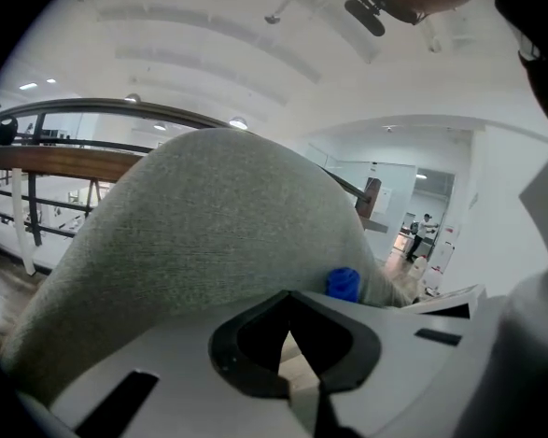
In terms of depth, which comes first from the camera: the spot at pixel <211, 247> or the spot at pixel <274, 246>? The spot at pixel <211, 247>.
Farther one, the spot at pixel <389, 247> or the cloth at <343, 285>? The spot at pixel <389, 247>.
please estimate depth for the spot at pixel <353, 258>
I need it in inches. 7.4 in.
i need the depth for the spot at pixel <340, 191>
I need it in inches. 7.8 in.
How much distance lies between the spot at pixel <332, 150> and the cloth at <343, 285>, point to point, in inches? 192.6 in.
